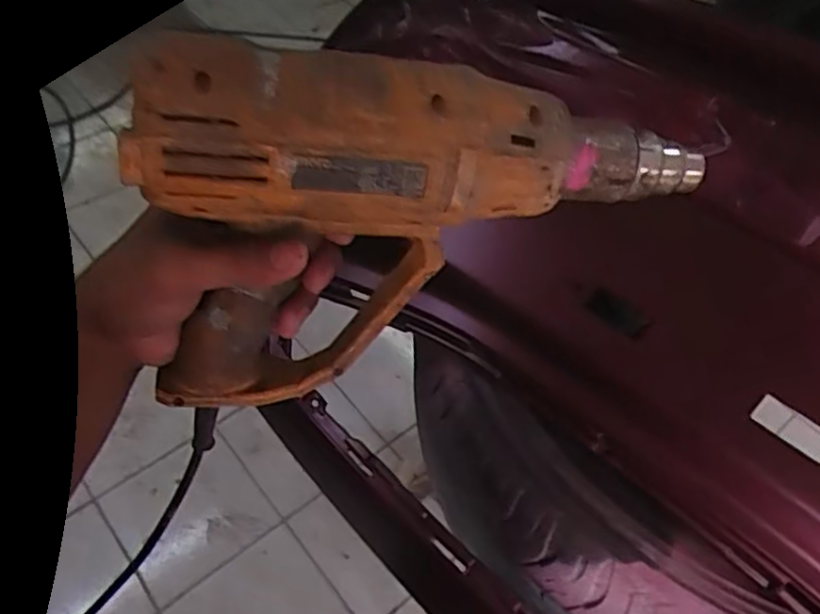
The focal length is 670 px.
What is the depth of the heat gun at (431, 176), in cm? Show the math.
Endpoints: (121, 176), (704, 176)
True size: about 28.3 cm
Size in pixels = 704 - 121 = 583 px
Depth = focal length * true size / size in pixels = 670 * 28.3 / 583 = 32.5 cm
